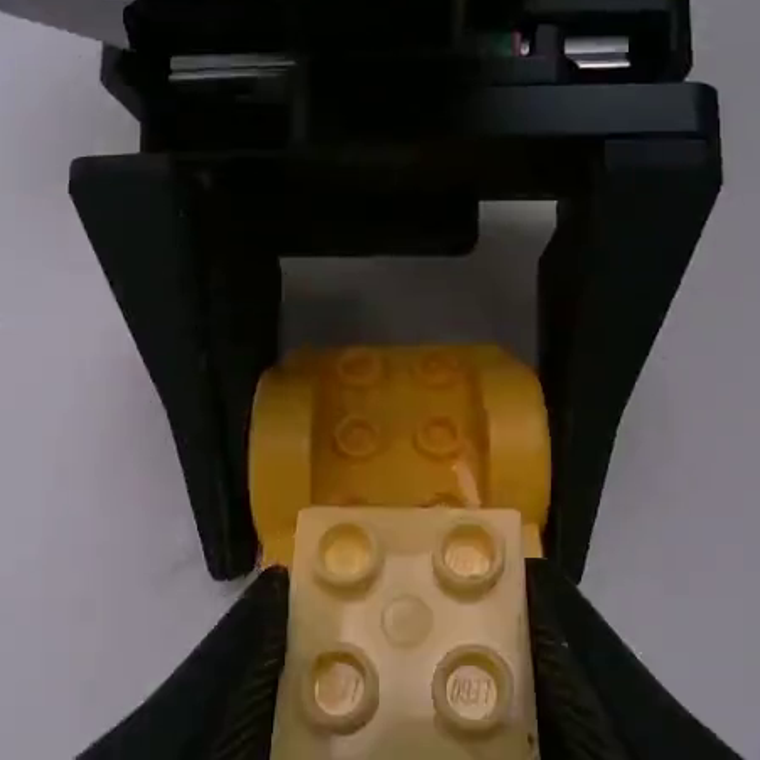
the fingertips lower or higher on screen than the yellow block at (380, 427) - lower
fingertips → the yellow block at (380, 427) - 3.3 centimeters
